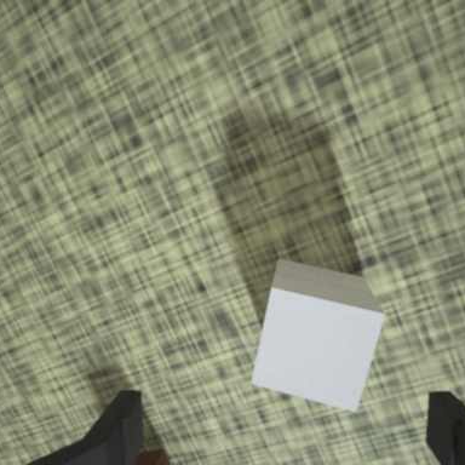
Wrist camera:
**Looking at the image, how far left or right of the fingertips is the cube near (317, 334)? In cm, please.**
2.1 cm right.

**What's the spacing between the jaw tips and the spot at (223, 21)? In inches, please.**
8.1 in.

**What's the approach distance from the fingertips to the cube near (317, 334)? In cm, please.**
5.0 cm.

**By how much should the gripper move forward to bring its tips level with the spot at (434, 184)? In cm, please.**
9.1 cm.

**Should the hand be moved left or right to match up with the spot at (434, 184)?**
Right.

